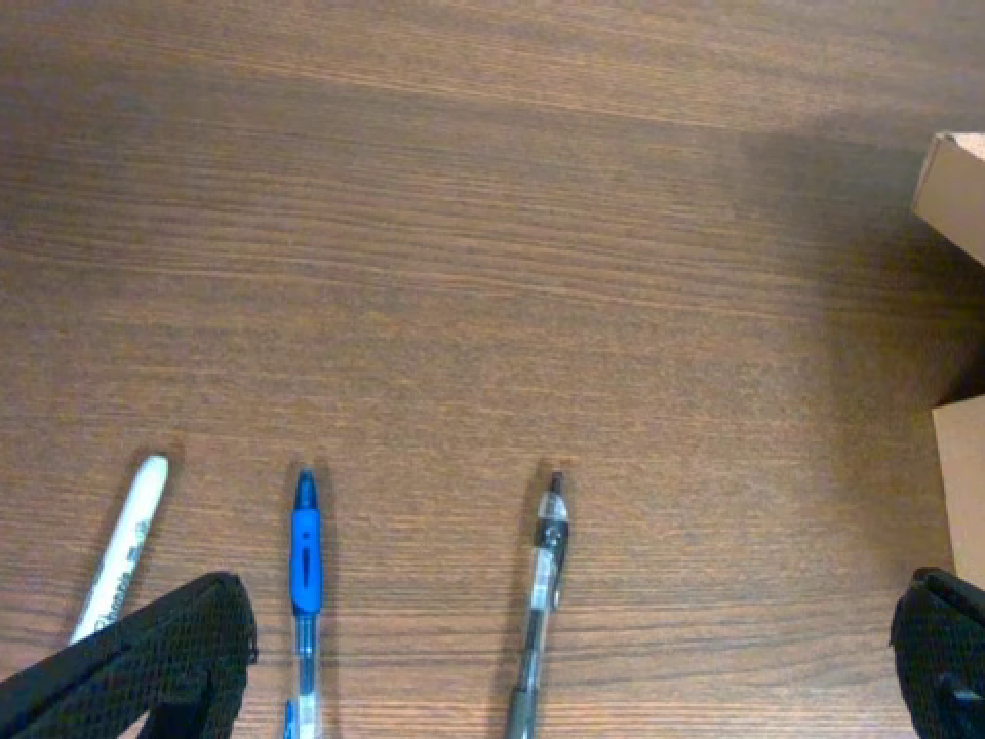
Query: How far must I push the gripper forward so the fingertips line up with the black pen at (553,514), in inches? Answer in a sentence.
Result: Moving straight along its axis, the tool tip reaches the level of the black pen at (553,514) after 6.3 inches.
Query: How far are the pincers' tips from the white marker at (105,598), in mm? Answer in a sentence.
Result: The white marker at (105,598) sits 244 millimetres from the gripper's fingertips.
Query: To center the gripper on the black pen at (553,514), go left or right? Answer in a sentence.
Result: The black pen at (553,514) is positioned to the gripper's left.
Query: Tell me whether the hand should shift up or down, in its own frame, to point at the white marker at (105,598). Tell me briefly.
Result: Move down.
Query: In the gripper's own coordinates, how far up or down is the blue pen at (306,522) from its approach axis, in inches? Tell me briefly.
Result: The gripper should go 3.9 inches down.
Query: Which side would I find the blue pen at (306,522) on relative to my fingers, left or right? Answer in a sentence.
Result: Relative to my fingers, the blue pen at (306,522) is on my left.
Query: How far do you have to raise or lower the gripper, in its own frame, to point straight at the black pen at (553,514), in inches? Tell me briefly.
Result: The gripper should go 4.3 inches down.
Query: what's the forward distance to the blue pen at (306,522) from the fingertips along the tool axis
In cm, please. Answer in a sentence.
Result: To be level with the blue pen at (306,522), the gripper must still advance 14.2 centimetres.
